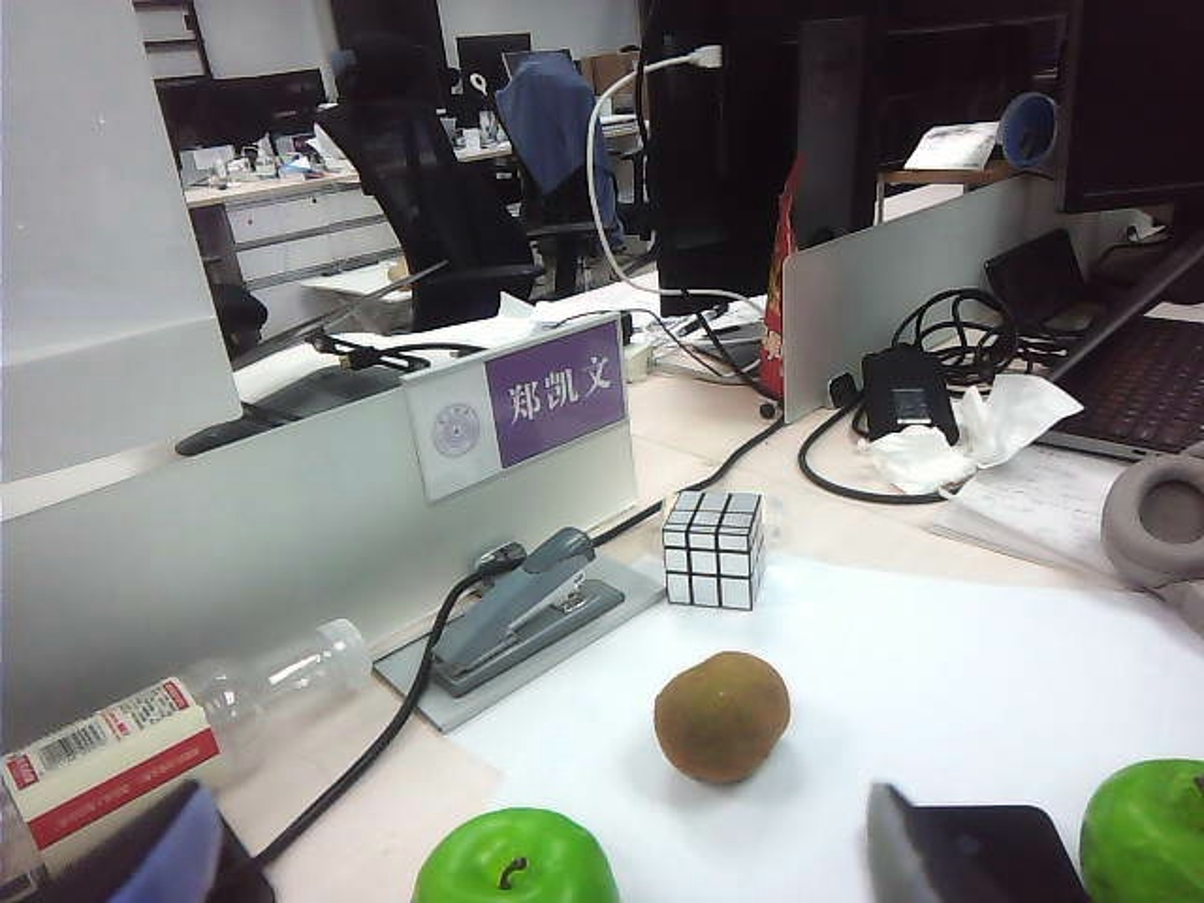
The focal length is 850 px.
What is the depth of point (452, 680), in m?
0.503
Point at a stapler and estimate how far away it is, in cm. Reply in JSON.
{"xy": [537, 602], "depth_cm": 53.3}
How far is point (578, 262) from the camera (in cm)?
256.3
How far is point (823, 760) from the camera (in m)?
0.435
